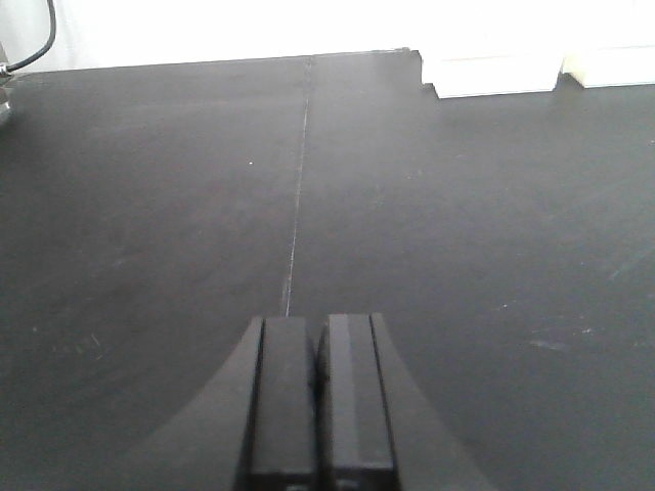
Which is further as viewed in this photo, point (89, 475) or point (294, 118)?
point (294, 118)

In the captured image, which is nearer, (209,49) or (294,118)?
(294,118)

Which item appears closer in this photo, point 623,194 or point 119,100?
point 623,194

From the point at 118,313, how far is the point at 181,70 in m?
0.509

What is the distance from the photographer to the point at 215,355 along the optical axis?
302 millimetres

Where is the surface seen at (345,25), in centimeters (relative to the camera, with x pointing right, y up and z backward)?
(4.5, 29.1, -74.8)

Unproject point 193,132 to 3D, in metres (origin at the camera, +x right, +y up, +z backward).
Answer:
(-0.136, 0.101, -0.568)

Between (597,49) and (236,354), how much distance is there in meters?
0.575

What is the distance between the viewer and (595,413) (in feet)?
0.834

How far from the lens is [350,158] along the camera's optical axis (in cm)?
49.1

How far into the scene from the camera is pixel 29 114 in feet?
2.135

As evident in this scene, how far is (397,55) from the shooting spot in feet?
2.399

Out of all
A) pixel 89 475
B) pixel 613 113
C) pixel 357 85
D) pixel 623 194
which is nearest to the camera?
pixel 89 475

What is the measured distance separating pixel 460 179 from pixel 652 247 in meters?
0.150

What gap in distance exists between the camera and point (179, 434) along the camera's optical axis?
75mm

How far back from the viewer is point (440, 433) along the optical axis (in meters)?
0.077

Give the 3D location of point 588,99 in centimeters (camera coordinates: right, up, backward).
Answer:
(29.7, 13.3, -55.3)

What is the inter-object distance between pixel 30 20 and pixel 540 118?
0.716m

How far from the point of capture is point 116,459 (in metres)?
0.247

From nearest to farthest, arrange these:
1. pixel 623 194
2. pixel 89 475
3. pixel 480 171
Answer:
pixel 89 475
pixel 623 194
pixel 480 171

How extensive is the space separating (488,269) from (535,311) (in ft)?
0.143

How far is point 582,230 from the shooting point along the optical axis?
37.1 centimetres

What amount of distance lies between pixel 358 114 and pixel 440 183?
0.174 m
